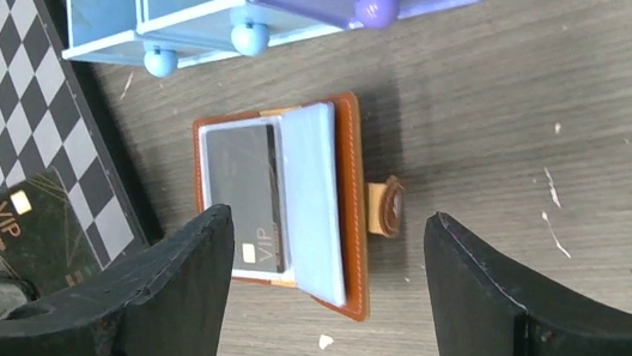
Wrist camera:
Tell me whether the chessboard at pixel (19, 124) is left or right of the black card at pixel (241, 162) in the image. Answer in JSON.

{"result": "left"}

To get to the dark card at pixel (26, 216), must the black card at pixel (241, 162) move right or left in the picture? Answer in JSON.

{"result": "left"}

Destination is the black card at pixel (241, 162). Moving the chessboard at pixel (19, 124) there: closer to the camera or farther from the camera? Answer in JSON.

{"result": "closer"}

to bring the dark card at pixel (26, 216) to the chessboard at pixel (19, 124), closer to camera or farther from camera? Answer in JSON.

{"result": "farther"}

